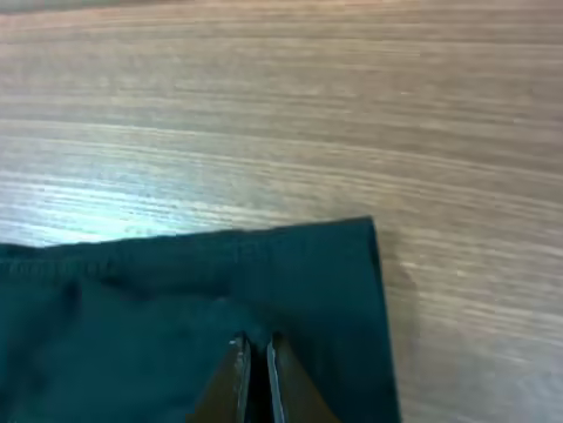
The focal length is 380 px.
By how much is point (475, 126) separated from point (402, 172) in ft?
0.131

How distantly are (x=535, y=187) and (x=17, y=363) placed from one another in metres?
0.258

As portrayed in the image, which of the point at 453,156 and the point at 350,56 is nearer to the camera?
the point at 453,156

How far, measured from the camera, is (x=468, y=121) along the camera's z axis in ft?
0.597

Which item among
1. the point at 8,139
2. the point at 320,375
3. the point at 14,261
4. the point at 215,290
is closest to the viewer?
the point at 320,375

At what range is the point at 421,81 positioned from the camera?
19.4cm

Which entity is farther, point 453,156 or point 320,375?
point 453,156

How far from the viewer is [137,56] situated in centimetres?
24.4

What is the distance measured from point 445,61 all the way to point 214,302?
16.5cm

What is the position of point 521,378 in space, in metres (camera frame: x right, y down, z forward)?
(0.090, 0.063, 0.146)

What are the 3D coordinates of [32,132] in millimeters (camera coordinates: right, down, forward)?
(-166, -53, 245)

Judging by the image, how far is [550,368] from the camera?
145mm

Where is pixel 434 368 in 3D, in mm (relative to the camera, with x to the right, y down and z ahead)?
(61, 62, 153)

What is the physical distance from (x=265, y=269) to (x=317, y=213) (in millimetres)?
37

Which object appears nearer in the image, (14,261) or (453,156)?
(453,156)

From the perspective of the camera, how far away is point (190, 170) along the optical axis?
20.7 centimetres

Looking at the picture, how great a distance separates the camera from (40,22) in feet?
0.915

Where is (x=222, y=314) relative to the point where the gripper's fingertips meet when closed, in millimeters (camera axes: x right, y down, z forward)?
(-23, 12, 77)

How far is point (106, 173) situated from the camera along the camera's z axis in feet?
0.722

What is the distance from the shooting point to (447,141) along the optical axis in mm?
181

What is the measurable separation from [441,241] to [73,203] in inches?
7.85

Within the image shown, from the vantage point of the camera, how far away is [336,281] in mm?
166

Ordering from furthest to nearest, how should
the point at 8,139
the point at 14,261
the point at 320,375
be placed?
the point at 8,139 > the point at 14,261 > the point at 320,375

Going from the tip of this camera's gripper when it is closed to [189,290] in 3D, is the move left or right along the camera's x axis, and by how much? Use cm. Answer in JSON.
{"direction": "left", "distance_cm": 4.0}

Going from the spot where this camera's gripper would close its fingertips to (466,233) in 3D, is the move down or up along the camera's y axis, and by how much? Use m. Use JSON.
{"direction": "up", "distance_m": 0.025}

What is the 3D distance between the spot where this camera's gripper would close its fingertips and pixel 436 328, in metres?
0.093
